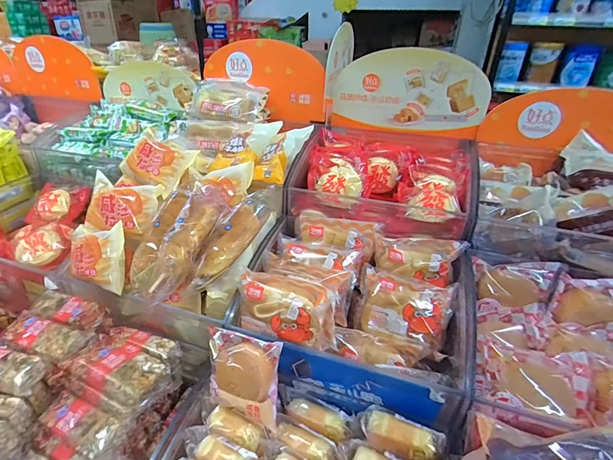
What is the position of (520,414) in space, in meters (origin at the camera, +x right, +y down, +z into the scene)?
(0.228, 0.198, 0.421)

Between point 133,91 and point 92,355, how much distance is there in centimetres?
67.9

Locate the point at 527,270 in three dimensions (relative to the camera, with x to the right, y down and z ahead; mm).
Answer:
(326, 60, 584)

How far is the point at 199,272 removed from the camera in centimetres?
49.5

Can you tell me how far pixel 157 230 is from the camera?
541 mm

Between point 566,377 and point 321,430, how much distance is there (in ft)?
0.939

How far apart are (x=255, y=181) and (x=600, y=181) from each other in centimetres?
54.6

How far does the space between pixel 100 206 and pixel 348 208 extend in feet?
1.316

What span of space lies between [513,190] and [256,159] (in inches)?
17.38

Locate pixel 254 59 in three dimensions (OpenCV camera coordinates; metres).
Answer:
(-0.115, -0.373, 0.804)

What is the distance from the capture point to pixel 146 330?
557 millimetres

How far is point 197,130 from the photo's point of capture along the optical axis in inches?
29.11

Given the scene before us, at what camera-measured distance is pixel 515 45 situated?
5.766 ft

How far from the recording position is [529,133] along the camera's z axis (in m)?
0.738

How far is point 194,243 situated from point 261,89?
433 mm

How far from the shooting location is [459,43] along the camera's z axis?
88.67 inches

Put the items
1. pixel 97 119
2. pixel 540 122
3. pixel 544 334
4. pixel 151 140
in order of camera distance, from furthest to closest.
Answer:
1. pixel 97 119
2. pixel 540 122
3. pixel 151 140
4. pixel 544 334

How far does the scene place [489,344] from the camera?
469 mm

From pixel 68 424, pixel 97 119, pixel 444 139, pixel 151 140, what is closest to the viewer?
pixel 68 424

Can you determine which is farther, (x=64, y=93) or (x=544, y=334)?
(x=64, y=93)

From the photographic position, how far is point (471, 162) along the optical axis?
689 mm

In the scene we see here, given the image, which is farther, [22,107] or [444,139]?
[22,107]
